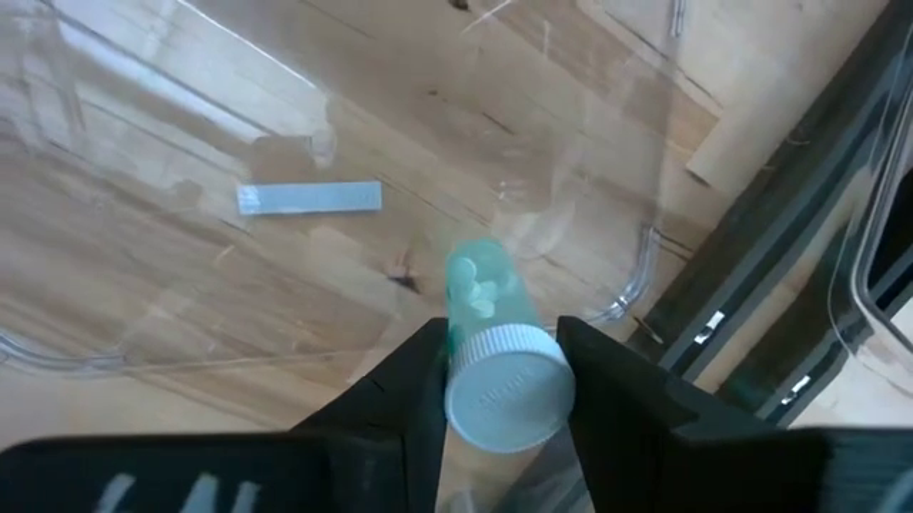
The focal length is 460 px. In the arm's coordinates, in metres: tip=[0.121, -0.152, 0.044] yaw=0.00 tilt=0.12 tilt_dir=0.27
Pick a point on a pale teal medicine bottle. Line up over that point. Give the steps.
Pale teal medicine bottle: pixel (482, 291)
Going straight down, the gripper lands at: (510, 333)
Gap right in the picture ≈ -0.006 m
Gap up in the picture ≈ 0.009 m
Picture right, in the arm's axes = (cos(yaw), sin(yaw)) = (cos(0.00), sin(0.00)) = (1.000, 0.000)
Picture up, in the arm's axes = (-sin(yaw), cos(yaw)) = (0.000, 1.000)
Move = gap right × picture right + gap up × picture up = -0.006 × (1.000, 0.000) + 0.009 × (0.000, 1.000) = (-0.006, 0.009) m
Goal = tip + move = (0.121, -0.152) + (-0.006, 0.009) = (0.115, -0.143) m
Distance to move = √((-0.006)² + 0.009²) = 0.011 m
Already lined up (within 0.02 m)? 0.011 < 0.02, so yes
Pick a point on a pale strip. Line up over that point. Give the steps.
Pale strip: pixel (310, 198)
Going straight down, the gripper lands at: (510, 333)
Gap right in the picture ≈ -0.055 m
Gap up in the picture ≈ 0.022 m
Picture right, in the arm's axes = (cos(yaw), sin(yaw)) = (cos(0.00), sin(0.00)) = (1.000, 0.000)
Picture up, in the arm's axes = (-sin(yaw), cos(yaw)) = (0.000, 1.000)
Move = gap right × picture right + gap up × picture up = -0.055 × (1.000, 0.000) + 0.022 × (0.000, 1.000) = (-0.055, 0.022) m
Goal = tip + move = (0.121, -0.152) + (-0.055, 0.022) = (0.066, -0.130) m
Distance to move = √((-0.055)² + 0.022²) = 0.059 m
Already lined up (within 0.02 m)? 0.059 ≥ 0.02, so no
